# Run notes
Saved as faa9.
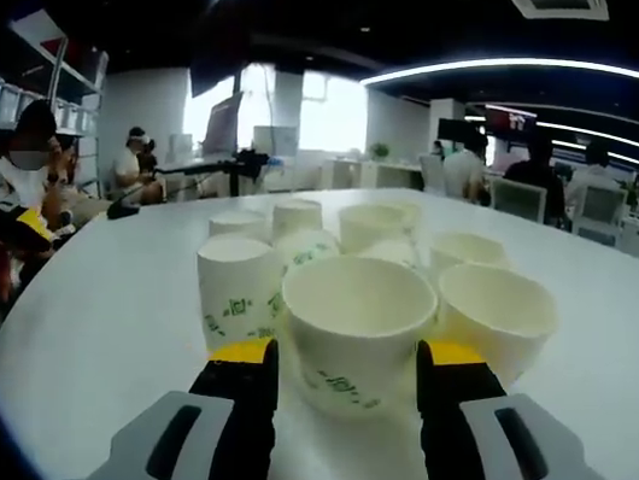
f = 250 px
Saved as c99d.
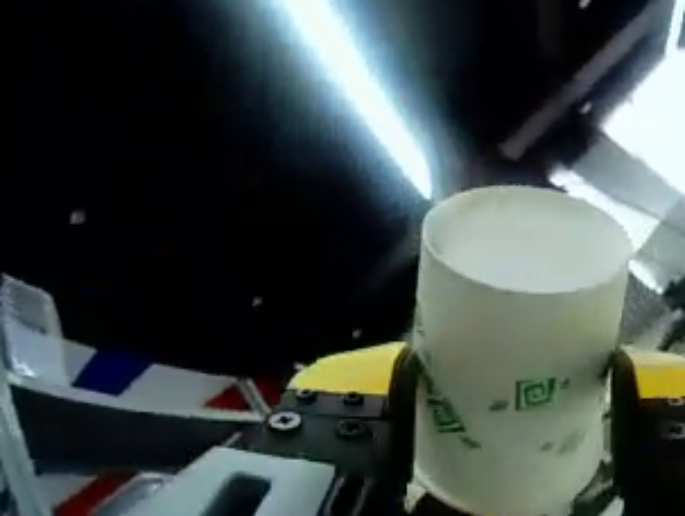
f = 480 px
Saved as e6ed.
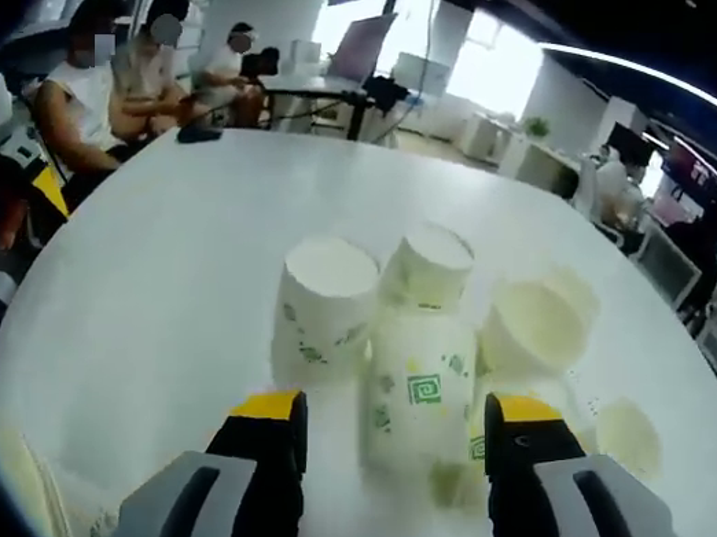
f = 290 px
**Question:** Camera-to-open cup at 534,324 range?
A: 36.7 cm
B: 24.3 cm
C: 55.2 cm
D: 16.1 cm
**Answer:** D

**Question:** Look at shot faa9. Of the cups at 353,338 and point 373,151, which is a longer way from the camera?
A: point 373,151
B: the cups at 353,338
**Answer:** A

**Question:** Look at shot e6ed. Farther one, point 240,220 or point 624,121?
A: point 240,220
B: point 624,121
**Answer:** B

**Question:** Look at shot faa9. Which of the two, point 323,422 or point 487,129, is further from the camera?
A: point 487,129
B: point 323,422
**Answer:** A

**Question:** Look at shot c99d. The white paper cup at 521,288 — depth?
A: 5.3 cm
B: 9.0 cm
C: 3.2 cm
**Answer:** B

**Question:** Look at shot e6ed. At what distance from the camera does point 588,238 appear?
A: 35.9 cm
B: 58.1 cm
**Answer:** B

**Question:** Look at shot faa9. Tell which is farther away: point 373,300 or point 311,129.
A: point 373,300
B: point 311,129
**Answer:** B

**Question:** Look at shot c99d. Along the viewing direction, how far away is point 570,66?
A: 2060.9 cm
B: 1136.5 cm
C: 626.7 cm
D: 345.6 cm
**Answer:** D

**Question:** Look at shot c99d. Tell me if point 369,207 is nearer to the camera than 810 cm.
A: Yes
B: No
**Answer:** A

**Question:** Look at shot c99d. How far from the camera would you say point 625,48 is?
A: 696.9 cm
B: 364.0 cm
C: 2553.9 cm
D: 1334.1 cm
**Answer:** B

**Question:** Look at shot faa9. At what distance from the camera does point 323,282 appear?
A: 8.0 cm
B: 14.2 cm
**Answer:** B

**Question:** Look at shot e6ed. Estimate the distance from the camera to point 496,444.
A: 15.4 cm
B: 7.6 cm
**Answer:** B

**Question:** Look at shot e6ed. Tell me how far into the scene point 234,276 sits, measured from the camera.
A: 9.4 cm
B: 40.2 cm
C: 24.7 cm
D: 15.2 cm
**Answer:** C

